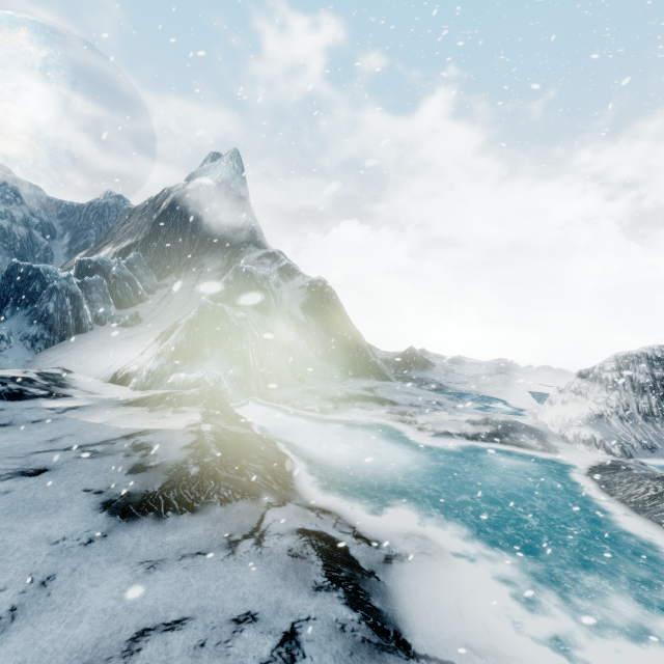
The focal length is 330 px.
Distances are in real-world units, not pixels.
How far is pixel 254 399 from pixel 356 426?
709 centimetres

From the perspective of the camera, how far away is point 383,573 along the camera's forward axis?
220 inches

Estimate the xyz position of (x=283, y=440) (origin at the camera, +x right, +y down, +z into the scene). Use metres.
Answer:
(-1.91, 4.29, 13.12)

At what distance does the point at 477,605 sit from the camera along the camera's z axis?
17.3ft

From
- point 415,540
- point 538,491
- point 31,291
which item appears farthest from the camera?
point 31,291

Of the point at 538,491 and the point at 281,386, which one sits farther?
the point at 281,386

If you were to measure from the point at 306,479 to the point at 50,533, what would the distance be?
554 cm

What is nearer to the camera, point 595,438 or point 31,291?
point 595,438

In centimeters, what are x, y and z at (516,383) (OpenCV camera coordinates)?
(2207, 615, 3978)

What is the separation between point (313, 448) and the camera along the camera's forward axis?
12.7 meters

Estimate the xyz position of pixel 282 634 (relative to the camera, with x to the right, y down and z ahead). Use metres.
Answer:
(-0.59, 3.63, 3.99)

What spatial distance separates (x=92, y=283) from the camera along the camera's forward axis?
29.4 metres

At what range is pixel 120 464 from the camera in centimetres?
791

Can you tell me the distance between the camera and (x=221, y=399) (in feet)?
49.4

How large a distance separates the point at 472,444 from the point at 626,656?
967cm

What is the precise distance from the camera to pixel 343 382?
2642cm

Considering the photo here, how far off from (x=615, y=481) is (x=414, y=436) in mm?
6773

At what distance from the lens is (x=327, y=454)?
12.1m

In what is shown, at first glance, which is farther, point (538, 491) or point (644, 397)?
point (644, 397)

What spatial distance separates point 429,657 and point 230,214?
165 ft

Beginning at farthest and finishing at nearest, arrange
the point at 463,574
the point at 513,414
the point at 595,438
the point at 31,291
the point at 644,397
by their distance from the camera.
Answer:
the point at 31,291 → the point at 513,414 → the point at 644,397 → the point at 595,438 → the point at 463,574

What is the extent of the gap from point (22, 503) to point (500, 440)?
619 inches

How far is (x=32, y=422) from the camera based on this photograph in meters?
11.0
